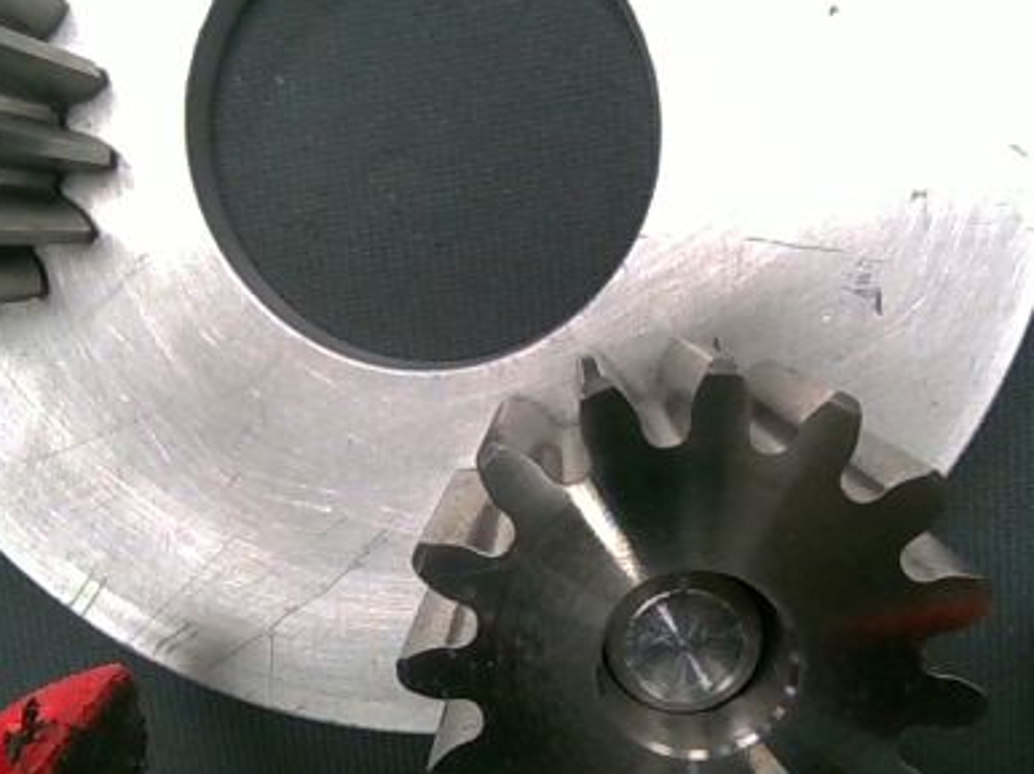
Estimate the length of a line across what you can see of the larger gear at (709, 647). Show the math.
True size ≈ 4.6 cm
Opposite edges: (438, 516), (896, 738)
Size in the image = √((896 - 438)² + (738 - 516)²) = 509 px
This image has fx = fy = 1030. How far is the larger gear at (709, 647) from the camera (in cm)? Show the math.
Distance from the camera = focal length · true size / size in the image = 1030 · 4.6 / 509 = 9.3 cm
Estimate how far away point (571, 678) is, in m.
0.090
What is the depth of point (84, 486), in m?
0.121
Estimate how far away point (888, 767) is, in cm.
9.2
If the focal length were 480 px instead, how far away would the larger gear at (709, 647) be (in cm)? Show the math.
Distance from the camera = focal length · true size / size in the image = 480 · 4.6 / 509 = 4.3 cm
